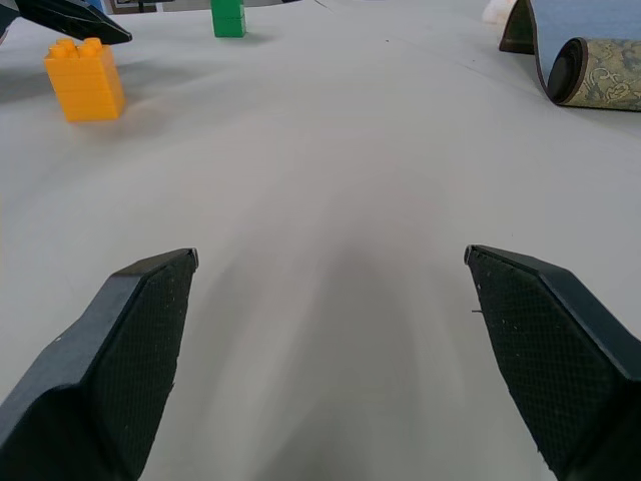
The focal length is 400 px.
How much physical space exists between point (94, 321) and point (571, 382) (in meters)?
0.078

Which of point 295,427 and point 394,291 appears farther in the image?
point 394,291

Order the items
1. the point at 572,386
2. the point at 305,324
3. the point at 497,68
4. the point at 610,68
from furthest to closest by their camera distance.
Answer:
the point at 497,68, the point at 610,68, the point at 305,324, the point at 572,386

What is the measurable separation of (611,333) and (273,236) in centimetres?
12.4

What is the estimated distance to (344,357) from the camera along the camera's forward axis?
122 millimetres

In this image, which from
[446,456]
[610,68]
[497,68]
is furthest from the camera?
[497,68]

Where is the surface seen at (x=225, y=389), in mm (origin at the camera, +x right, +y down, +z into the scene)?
(-25, 43, 112)

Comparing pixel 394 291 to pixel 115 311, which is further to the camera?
pixel 394 291

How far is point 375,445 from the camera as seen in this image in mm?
101

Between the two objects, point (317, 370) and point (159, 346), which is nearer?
point (159, 346)

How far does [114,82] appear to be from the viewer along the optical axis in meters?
0.254

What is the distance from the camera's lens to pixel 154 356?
0.074m

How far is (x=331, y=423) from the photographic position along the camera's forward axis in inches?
4.17

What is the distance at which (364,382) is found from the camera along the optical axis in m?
0.115

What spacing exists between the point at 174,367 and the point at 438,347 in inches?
3.12

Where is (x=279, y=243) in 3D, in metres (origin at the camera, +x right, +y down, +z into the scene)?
(-0.014, 0.002, 0.164)

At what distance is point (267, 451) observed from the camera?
100mm

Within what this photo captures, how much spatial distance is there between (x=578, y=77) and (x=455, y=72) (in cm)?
10.7

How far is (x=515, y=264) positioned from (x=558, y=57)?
294mm

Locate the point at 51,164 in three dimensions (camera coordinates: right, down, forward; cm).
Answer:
(-14.6, -4.1, 21.8)

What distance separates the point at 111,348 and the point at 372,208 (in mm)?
139

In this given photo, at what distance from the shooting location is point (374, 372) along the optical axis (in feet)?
0.387

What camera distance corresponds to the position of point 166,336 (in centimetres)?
8.1
